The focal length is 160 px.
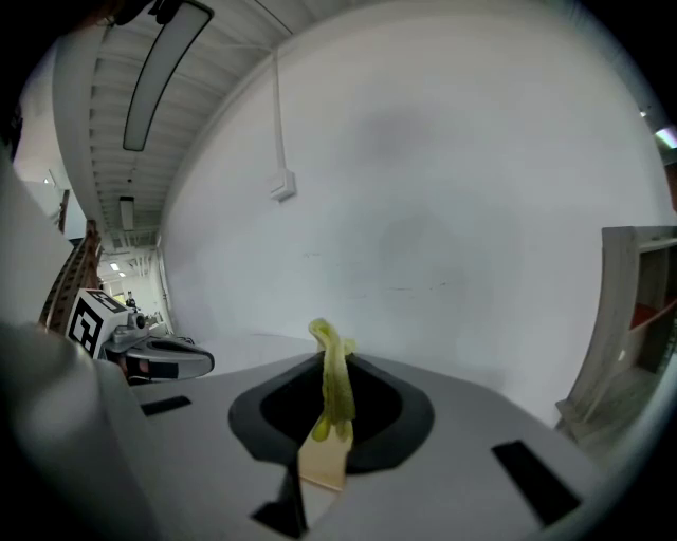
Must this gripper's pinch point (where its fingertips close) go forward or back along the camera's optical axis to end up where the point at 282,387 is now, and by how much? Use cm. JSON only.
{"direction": "back", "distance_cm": 4.2}

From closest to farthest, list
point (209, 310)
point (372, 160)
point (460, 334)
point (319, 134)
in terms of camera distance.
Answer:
point (460, 334), point (372, 160), point (319, 134), point (209, 310)

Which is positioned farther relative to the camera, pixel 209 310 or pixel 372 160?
pixel 209 310

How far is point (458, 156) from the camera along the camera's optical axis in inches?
11.43

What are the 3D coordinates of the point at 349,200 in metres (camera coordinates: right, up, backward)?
(0.033, 0.207, -0.436)

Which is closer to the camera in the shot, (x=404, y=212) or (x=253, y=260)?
(x=404, y=212)

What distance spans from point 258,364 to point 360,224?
54.1cm

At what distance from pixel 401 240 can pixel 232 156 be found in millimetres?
956

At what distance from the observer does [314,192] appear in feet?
1.573

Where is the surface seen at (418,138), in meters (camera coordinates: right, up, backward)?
(0.212, 0.353, -0.323)

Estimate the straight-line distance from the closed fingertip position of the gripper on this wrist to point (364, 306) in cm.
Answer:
36.8

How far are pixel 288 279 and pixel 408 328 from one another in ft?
1.429

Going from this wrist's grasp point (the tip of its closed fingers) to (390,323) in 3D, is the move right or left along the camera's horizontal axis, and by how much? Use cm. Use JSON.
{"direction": "right", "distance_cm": 15.7}

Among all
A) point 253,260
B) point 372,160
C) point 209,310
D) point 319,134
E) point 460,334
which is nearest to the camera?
point 460,334

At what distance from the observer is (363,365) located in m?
0.086

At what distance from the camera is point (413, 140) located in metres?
0.330

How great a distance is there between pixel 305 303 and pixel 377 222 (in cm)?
36.2

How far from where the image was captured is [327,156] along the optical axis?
44.1cm

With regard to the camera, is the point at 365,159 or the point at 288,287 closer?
the point at 365,159

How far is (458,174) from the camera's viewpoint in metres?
0.301

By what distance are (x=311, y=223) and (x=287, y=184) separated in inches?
6.25

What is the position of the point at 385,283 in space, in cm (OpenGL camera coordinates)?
(12.9, -3.1, -42.5)

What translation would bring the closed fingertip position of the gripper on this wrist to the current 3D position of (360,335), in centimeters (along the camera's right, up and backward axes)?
(7.6, -14.5, -37.2)

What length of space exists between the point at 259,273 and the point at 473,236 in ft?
2.452

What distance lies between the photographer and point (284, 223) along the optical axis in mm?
551

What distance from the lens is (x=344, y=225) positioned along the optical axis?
454 millimetres

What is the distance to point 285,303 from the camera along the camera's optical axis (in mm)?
603
